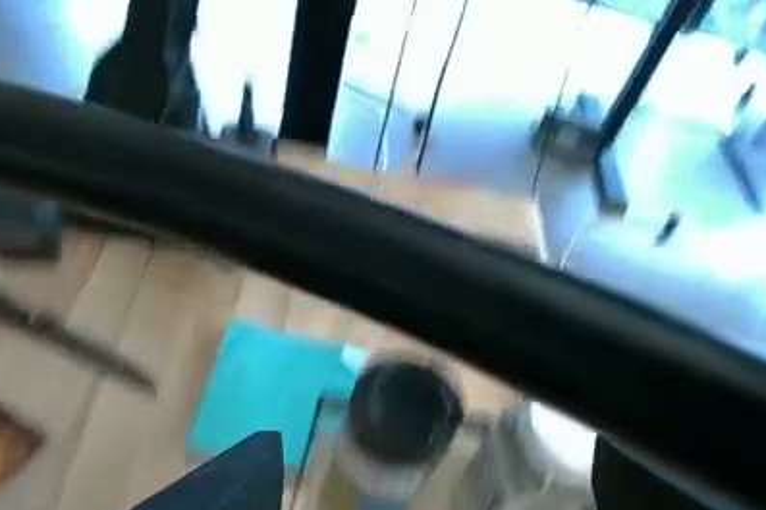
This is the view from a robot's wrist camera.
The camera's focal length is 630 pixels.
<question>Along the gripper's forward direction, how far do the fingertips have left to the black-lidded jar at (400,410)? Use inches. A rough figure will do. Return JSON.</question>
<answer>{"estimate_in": 5}</answer>
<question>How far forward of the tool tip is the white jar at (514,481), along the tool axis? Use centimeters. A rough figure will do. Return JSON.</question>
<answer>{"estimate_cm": 13}</answer>
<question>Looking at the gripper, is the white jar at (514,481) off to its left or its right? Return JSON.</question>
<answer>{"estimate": "right"}</answer>
